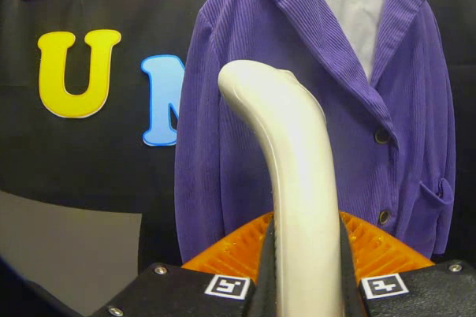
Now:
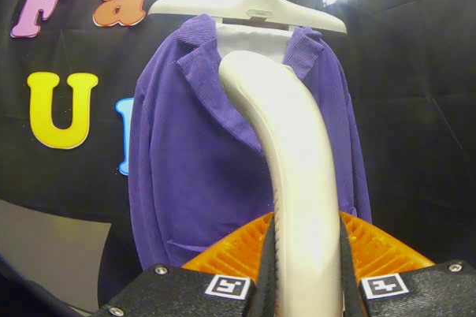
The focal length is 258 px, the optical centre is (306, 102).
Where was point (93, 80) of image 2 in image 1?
[115, 36]
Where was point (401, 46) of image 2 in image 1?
[459, 13]
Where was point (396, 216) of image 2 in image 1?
hidden
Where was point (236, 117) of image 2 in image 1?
[346, 60]
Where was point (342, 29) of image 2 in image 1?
out of view
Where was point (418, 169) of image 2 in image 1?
[473, 141]
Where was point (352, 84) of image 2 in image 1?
hidden
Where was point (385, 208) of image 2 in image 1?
hidden
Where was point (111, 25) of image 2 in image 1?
out of view
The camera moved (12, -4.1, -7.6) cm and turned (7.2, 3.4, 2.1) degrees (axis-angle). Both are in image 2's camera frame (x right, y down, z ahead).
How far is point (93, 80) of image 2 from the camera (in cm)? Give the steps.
In image 1: (115, 36)
Lens distortion: too large to triangulate
Depth ≈ 67.2 cm
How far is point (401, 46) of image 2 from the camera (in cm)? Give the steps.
In image 1: (459, 13)
Lens distortion: too large to triangulate
Depth ≈ 84.6 cm
